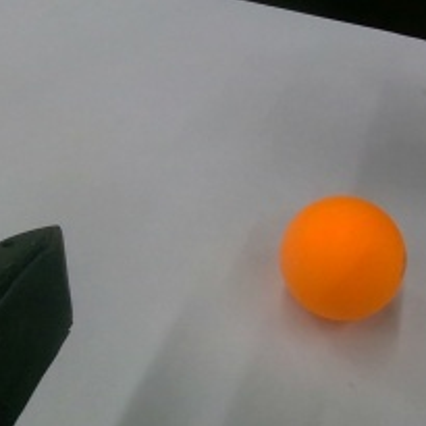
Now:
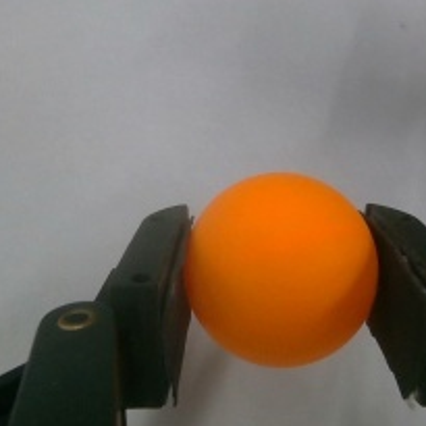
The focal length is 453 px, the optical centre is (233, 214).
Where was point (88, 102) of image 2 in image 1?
[127, 174]
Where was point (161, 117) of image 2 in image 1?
[193, 183]
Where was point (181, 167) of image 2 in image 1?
[212, 226]
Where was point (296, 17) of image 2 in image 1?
[319, 93]
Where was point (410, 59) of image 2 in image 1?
out of view
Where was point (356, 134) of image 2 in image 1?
[384, 189]
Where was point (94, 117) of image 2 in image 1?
[132, 186]
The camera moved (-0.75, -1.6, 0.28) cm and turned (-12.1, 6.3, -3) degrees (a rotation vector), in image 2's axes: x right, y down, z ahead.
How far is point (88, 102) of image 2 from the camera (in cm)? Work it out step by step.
Same point in image 1: (127, 174)
Lens distortion: small
Without the rotation = (127, 174) rotated by (12.1, -6.3, 3) degrees = (72, 64)
Parallax in y = 64 - 102 = -38 px
Pixels from centre = 64 - 214 = -150 px
Depth = (focal length × move down - pixels from centre × move ahead) / parallax = (453 × (-1.6) - (-150) × 0.28) / (-38) = (-724.8 - (-42)) / (-38) = -682.8 / (-38) = 18.0 cm
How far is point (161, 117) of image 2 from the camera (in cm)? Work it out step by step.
Same point in image 1: (193, 183)
Lens distortion: small
Without the rotation = (193, 183) rotated by (12.1, -6.3, 3) degrees = (144, 79)
Parallax in y = 79 - 117 = -38 px
Pixels from centre = 79 - 214 = -135 px
Depth = (focal length × move down - pixels from centre × move ahead) / parallax = (453 × (-1.6) - (-135) × 0.28) / (-38) = (-724.8 - (-37.8)) / (-38) = -687 / (-38) = 18.1 cm
